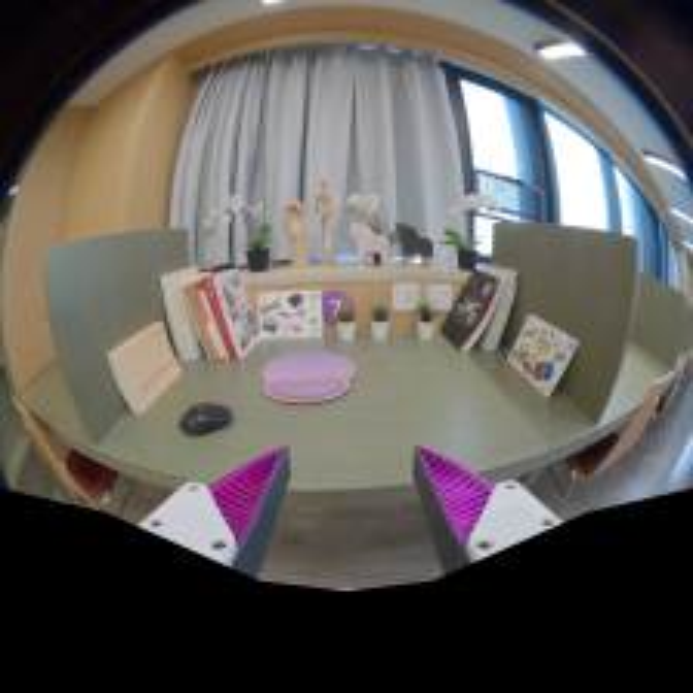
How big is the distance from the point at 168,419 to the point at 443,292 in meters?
0.866

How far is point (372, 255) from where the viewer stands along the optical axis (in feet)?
3.093

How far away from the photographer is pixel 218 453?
39.0cm

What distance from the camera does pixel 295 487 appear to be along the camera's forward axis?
337 mm

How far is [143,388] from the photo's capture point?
0.489 metres

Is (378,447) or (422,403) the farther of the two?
(422,403)

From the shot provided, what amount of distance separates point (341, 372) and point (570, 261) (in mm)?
635

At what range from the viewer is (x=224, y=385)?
596 millimetres

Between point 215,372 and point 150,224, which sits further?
point 150,224

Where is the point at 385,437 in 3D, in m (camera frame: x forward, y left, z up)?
(0.435, -0.064, -0.155)

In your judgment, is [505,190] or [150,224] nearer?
[150,224]

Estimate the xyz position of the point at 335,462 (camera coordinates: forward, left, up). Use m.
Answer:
(0.384, 0.017, -0.177)

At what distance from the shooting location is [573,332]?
457 mm

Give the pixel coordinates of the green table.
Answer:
(372, 450)

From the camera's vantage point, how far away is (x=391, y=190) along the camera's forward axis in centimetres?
102.4

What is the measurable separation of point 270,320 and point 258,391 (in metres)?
0.343

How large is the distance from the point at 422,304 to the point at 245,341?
1.870ft

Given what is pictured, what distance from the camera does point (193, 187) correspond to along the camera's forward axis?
3.026 feet
